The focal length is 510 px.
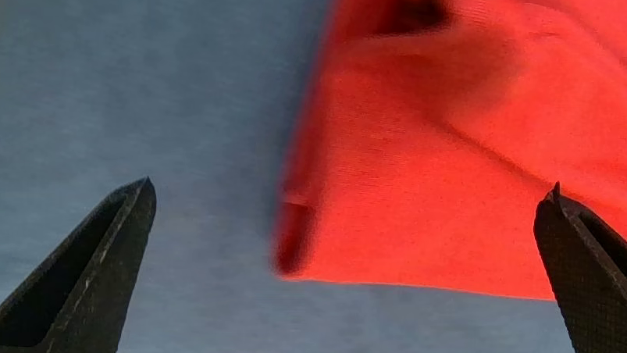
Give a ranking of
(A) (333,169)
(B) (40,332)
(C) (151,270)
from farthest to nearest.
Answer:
(C) (151,270) > (A) (333,169) > (B) (40,332)

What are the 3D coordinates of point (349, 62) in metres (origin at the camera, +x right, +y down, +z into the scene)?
(0.008, -0.027, 0.124)

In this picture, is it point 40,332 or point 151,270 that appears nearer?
point 40,332

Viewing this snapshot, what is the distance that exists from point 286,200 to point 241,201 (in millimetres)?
17

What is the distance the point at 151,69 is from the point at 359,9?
0.06 meters

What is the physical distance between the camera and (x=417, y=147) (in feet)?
0.44

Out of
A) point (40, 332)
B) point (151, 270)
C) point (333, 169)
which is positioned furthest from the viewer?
point (151, 270)

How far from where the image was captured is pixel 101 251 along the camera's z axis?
89 millimetres

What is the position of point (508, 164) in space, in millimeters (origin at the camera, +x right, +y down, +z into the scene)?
(57, -3, 149)

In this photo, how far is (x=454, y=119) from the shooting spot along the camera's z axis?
132 mm

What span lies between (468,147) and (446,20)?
37 mm

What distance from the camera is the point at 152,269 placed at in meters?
0.15

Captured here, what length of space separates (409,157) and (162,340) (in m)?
0.10

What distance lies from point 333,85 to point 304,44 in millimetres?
19

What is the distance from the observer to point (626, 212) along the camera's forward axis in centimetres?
17.6

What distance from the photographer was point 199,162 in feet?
0.47

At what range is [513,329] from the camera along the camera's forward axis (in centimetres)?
20.1

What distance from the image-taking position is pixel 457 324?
0.19 meters

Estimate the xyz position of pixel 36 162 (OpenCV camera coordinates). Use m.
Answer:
(-0.079, -0.004, 0.143)

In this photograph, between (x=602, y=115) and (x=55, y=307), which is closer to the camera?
(x=55, y=307)

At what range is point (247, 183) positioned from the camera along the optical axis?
0.476ft

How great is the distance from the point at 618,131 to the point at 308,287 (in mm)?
111
